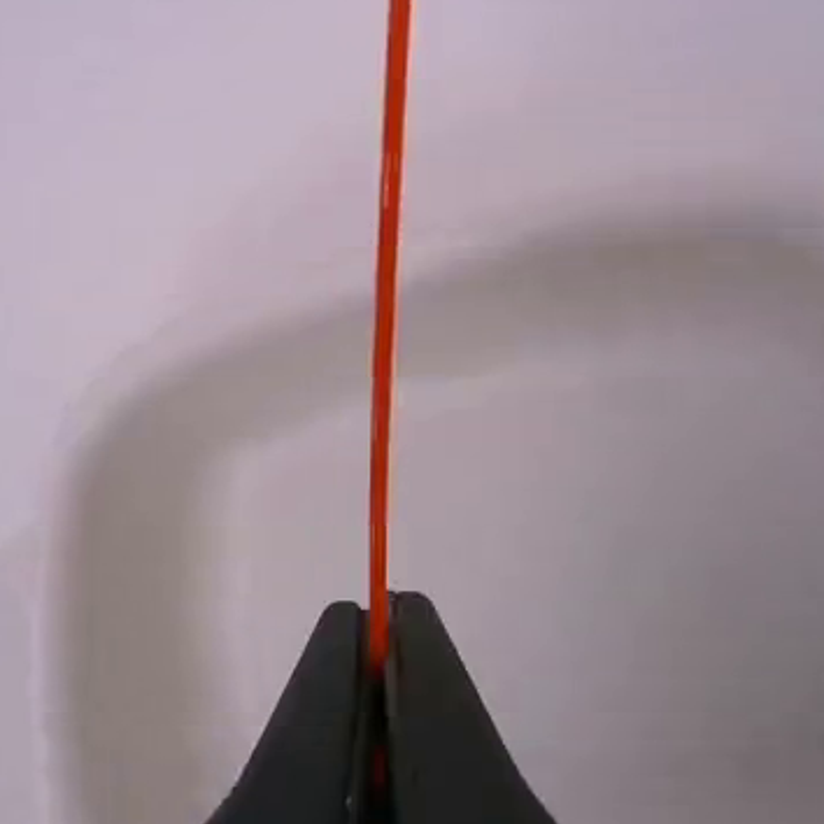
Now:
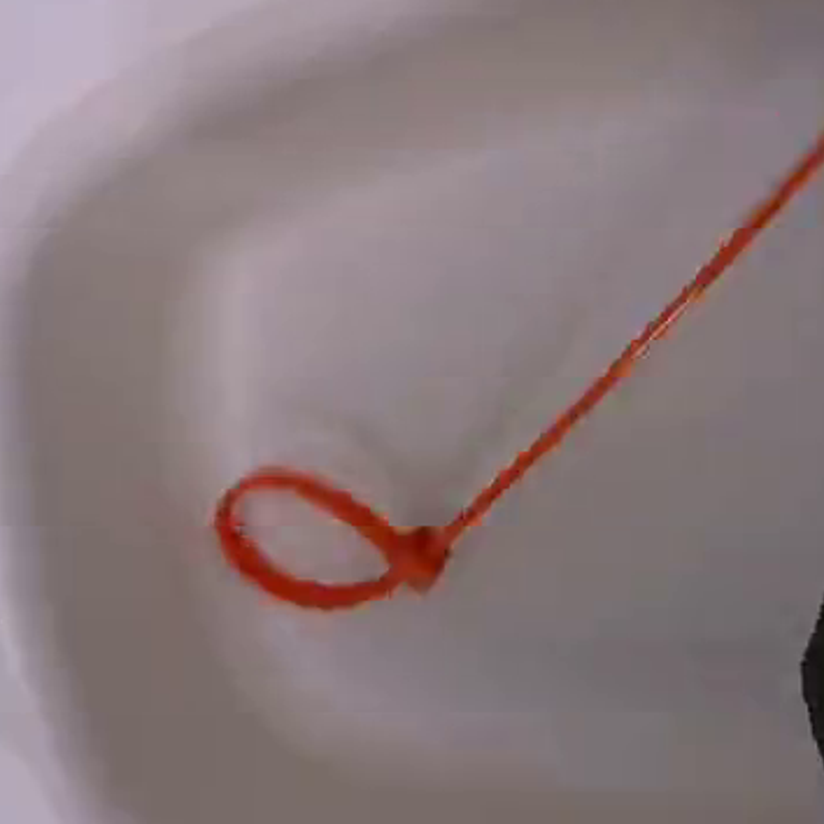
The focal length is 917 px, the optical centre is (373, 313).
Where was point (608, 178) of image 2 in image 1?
[507, 419]
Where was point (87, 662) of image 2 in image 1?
[83, 792]
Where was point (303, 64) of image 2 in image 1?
[292, 330]
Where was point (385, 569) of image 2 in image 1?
hidden
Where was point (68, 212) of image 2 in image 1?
[116, 427]
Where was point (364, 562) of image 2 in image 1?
hidden
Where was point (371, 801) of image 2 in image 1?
out of view
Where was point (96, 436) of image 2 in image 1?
[113, 605]
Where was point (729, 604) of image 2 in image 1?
[602, 754]
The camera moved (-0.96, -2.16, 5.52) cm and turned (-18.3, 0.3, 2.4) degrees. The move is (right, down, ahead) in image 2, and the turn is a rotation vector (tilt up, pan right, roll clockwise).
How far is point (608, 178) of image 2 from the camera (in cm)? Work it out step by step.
Same point in image 1: (507, 419)
Lens distortion: small
Without the rotation = (507, 419) rotated by (18.3, -0.3, -2.4) degrees = (502, 117)
Disparity in x = 502 - 608 = -106 px
Pixels from centre = 502 - 373 = 129 px
Depth = (focal length * move right - pixels from centre * move ahead) / disparity = (917 * (-0.96) - 129 * 5.52) / (-106) = (-880.32 - 712.08) / (-106) = -1592.4 / (-106) = 15.0 cm
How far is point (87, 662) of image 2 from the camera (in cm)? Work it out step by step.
Same point in image 1: (83, 792)
Lens distortion: small
Without the rotation = (83, 792) rotated by (18.3, -0.3, -2.4) degrees = (121, 474)
Disparity in y = 474 - 662 = -188 px
Pixels from centre = 474 - 313 = 161 px
Depth = (focal length * move down - pixels from centre * move ahead) / disparity = (917 * (-2.16) - 161 * 5.52) / (-188) = (-1980.72 - 888.72) / (-188) = -2869.44 / (-188) = 15.3 cm
